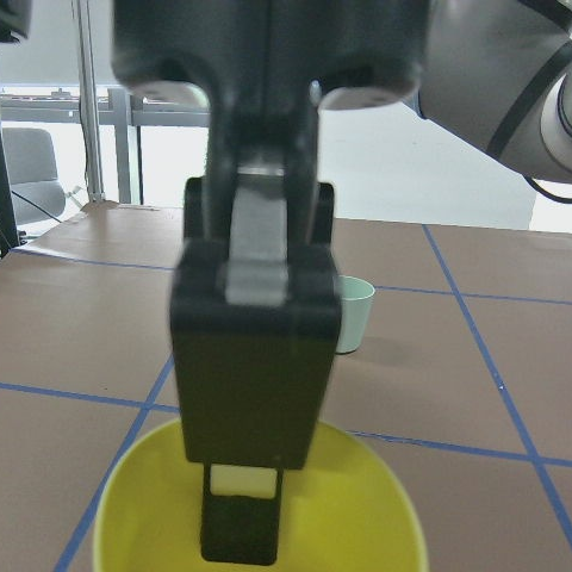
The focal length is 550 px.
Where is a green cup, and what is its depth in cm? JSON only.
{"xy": [356, 292], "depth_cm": 74.2}
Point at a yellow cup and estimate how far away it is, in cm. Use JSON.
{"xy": [138, 524], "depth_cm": 20.6}
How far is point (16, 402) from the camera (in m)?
0.62
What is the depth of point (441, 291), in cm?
91.7
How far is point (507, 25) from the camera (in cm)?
32.8
